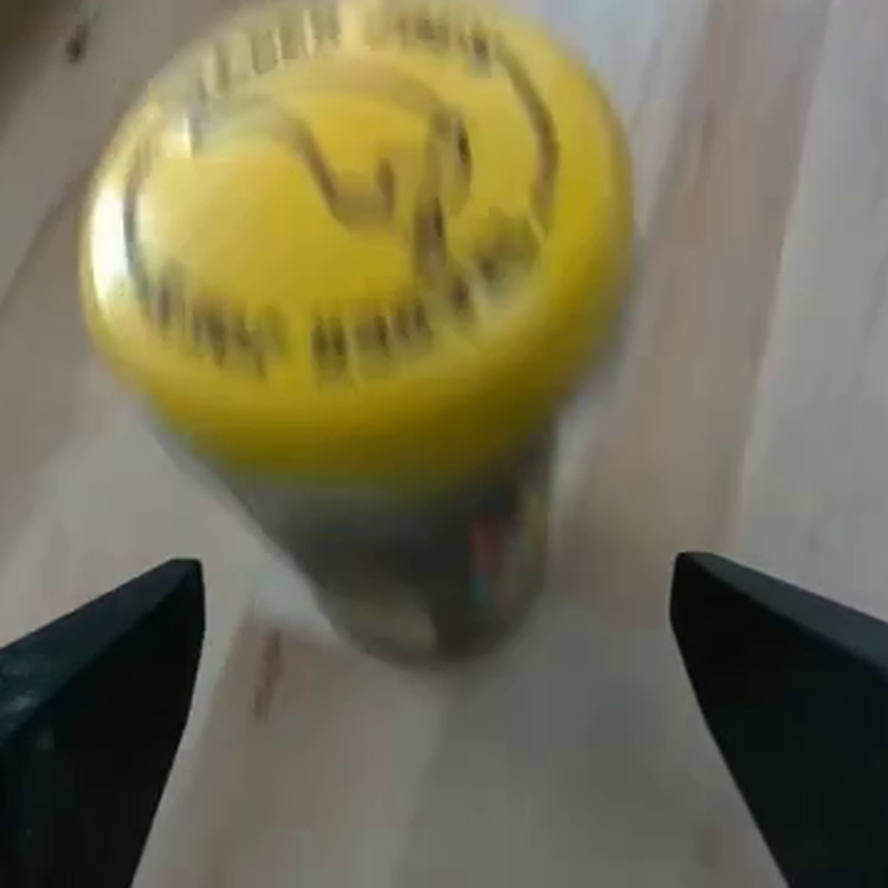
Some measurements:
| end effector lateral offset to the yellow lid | left: 1.0 centimetres |
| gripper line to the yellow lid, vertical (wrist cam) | up: 5.1 centimetres |
